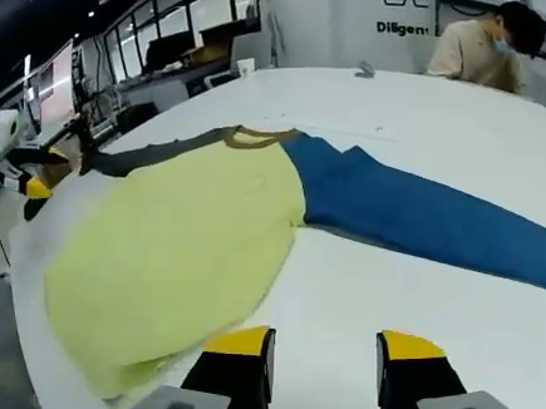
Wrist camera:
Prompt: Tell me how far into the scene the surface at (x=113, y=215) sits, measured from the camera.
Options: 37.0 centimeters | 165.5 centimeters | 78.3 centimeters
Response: 37.0 centimeters

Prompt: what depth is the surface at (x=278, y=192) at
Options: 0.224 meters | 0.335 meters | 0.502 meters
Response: 0.335 meters

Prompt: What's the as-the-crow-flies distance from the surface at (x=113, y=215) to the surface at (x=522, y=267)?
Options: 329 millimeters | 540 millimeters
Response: 540 millimeters

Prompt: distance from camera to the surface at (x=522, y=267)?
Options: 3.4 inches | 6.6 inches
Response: 6.6 inches

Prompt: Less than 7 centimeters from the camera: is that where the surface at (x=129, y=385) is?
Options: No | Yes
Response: No

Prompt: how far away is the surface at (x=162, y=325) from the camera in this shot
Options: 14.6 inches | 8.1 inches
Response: 8.1 inches

